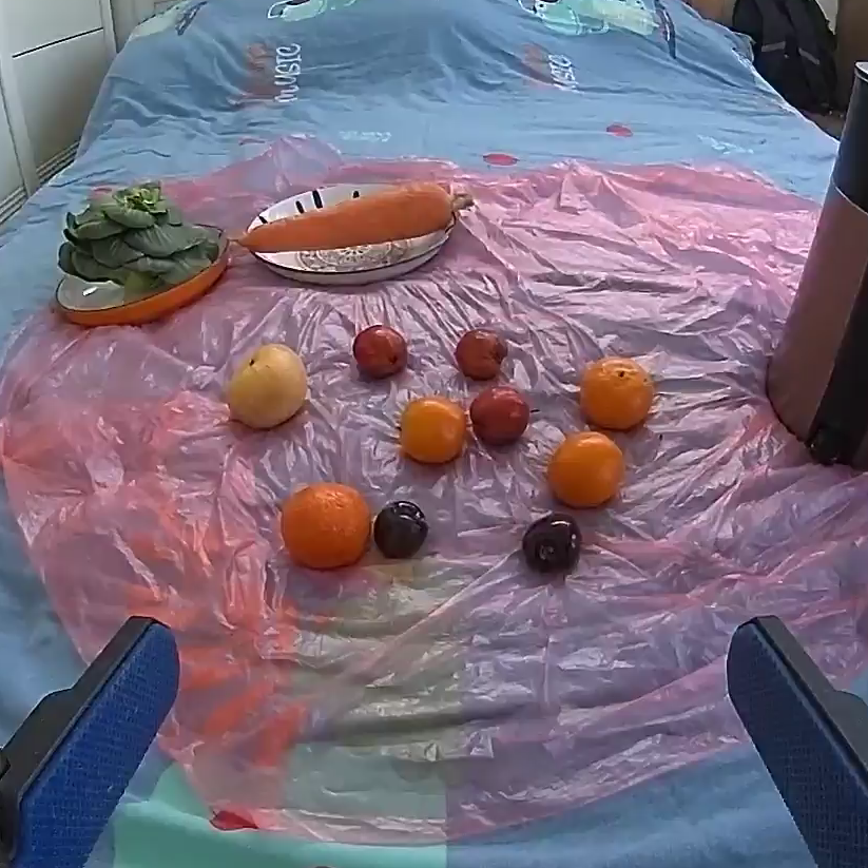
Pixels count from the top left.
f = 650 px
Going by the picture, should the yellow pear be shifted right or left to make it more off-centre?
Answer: left
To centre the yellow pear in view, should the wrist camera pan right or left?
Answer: left
